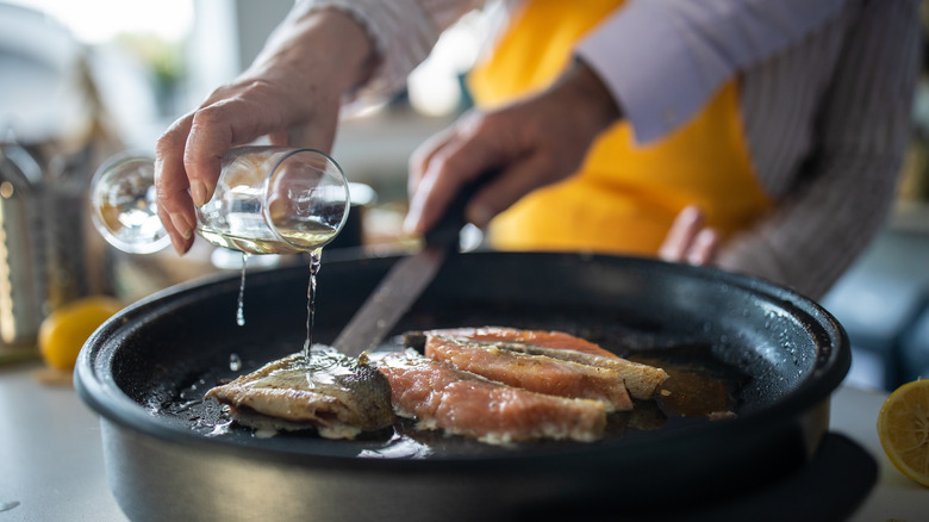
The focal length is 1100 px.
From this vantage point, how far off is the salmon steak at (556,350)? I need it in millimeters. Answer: Approximately 563 millimeters.
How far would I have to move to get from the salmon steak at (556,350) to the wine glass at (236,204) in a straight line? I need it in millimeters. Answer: Approximately 179 millimeters.
